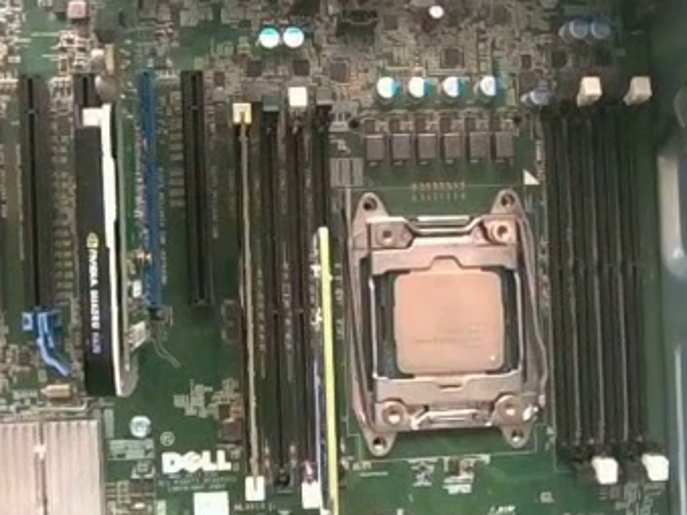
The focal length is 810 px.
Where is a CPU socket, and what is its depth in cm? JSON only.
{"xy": [444, 339], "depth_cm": 31.3}
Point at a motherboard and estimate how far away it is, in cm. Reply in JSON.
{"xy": [260, 268], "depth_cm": 31.3}
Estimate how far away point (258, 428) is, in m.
0.31
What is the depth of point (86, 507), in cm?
30.1
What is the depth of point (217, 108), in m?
0.32
